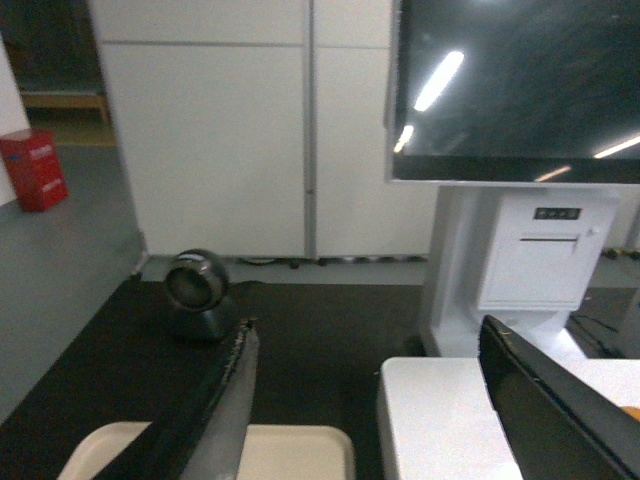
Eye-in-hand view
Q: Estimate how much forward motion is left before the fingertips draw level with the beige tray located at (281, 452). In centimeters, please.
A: Roughly 19.0 cm.
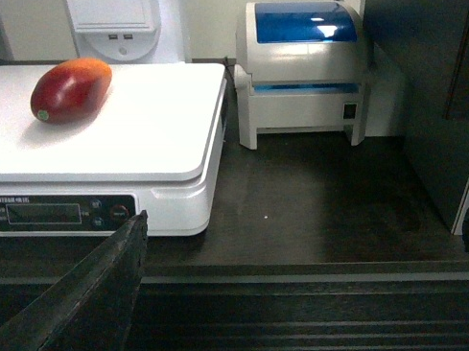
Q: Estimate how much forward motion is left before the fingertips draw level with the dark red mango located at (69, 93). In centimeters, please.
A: Roughly 27.8 cm.
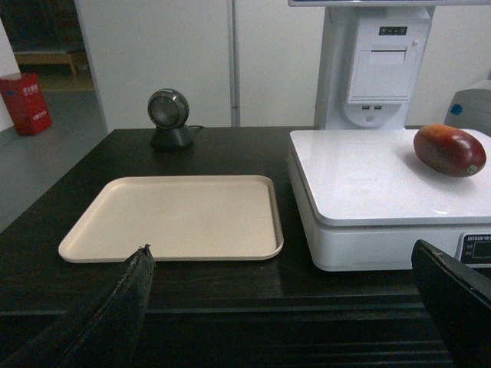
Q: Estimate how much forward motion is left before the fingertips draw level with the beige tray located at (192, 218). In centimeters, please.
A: Roughly 31.8 cm.
